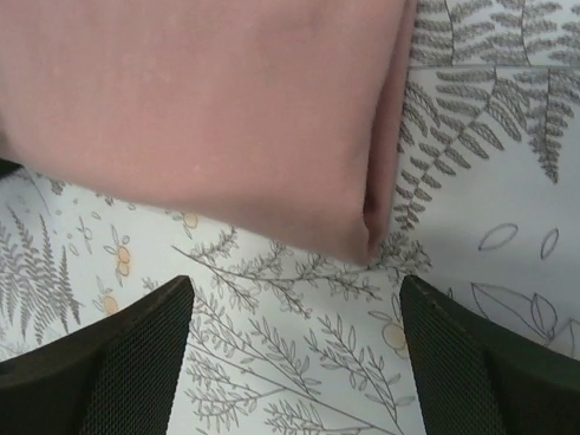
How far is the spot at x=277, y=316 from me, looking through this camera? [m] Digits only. 0.187
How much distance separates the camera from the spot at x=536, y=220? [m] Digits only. 0.125
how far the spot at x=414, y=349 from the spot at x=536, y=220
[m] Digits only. 0.050
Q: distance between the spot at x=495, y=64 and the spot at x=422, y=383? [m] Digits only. 0.089
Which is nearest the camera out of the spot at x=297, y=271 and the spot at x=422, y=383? spot at x=422, y=383
